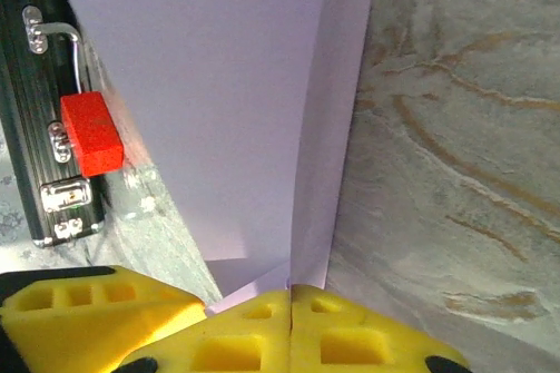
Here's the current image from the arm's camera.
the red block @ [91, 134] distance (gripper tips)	0.276 m
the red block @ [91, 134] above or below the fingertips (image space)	above
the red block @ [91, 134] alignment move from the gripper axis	left: 0.146 m, down: 0.059 m
